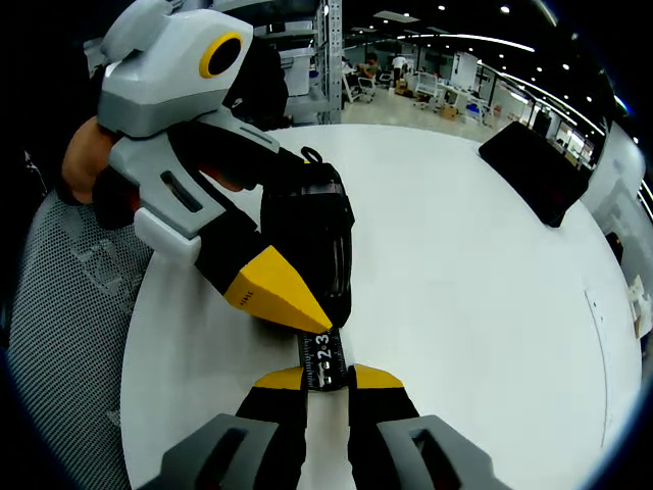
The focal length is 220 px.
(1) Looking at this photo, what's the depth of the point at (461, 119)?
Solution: 113.3 in.
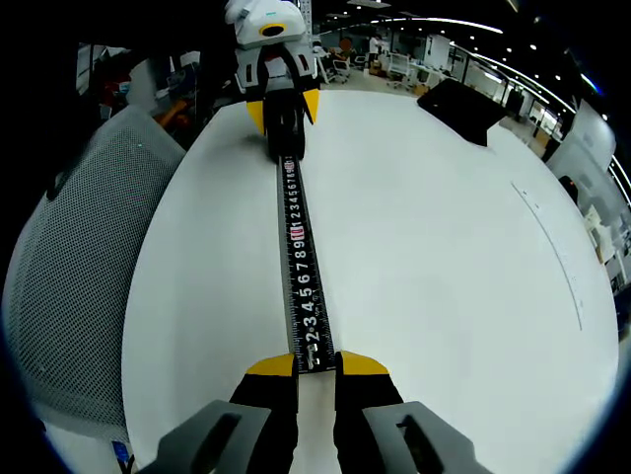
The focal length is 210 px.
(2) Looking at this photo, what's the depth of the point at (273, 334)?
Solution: 5.2 in.
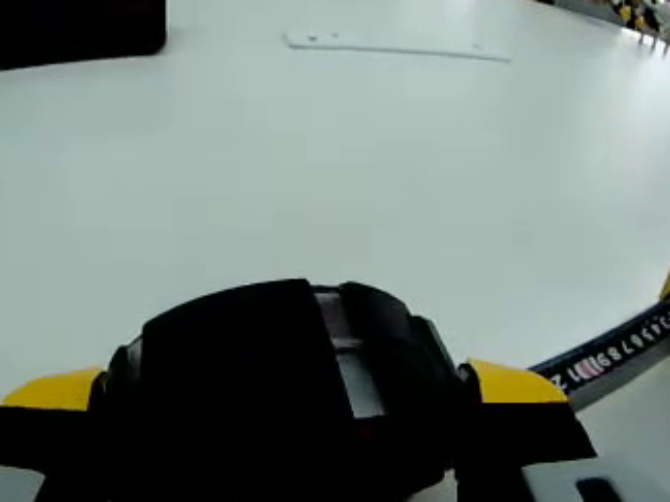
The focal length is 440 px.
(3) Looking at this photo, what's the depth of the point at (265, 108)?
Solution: 12.4 in.
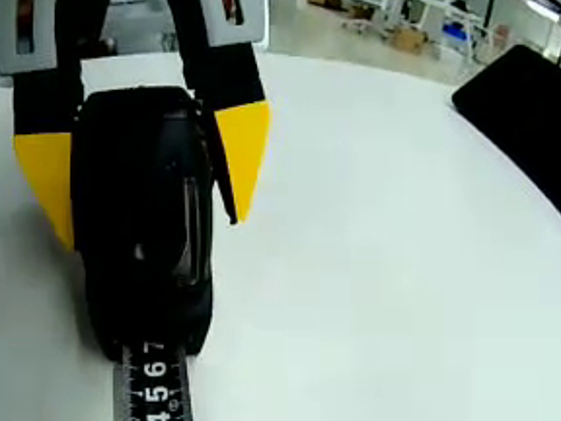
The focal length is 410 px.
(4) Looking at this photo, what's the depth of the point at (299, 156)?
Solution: 11.8 in.
